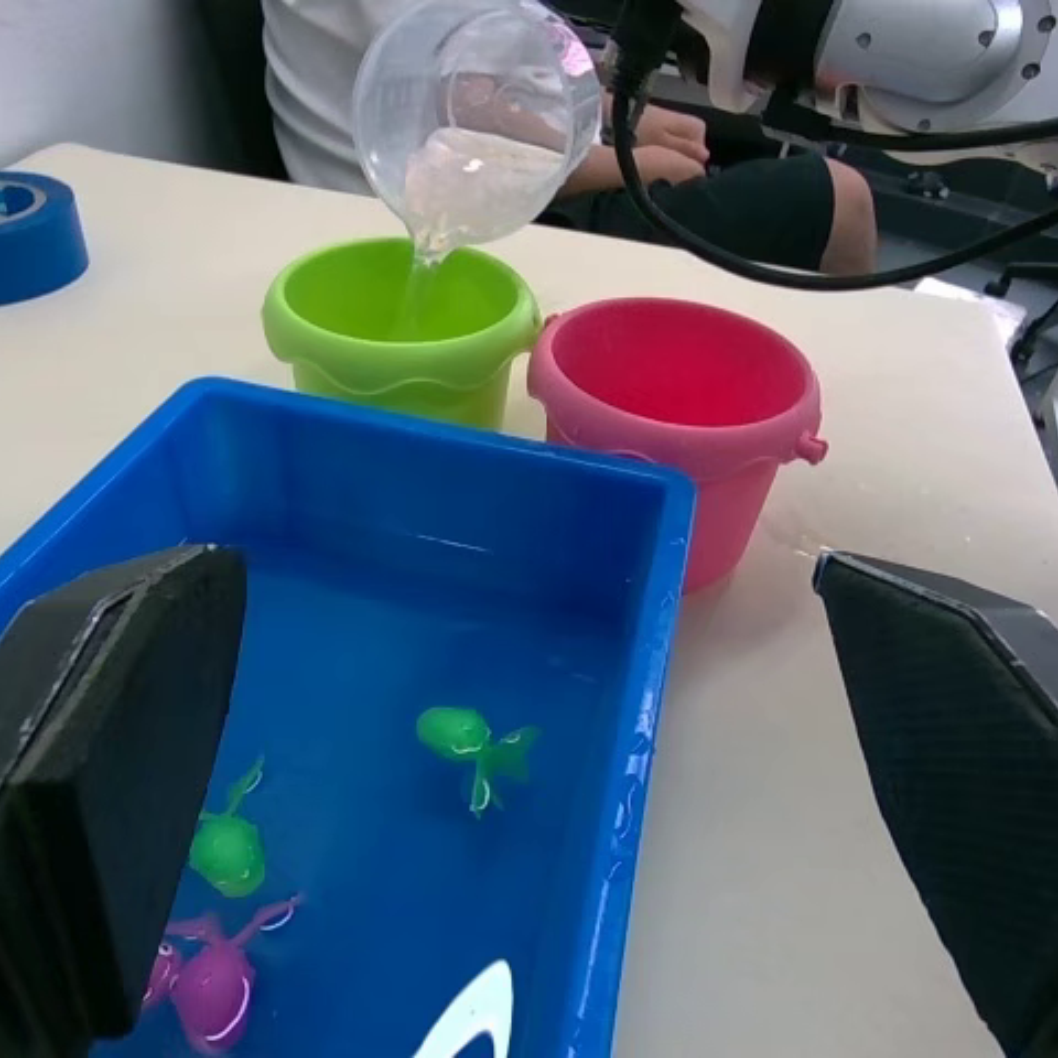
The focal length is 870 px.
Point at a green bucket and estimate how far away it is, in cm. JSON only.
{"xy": [338, 307], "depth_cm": 40.7}
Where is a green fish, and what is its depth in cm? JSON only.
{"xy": [455, 732], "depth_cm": 27.0}
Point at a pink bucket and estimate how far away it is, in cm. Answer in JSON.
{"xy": [691, 386], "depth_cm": 39.4}
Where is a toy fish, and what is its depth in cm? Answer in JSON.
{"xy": [210, 986], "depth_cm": 20.9}
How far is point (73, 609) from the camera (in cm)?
7.3
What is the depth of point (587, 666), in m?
0.316
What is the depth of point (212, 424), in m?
0.327
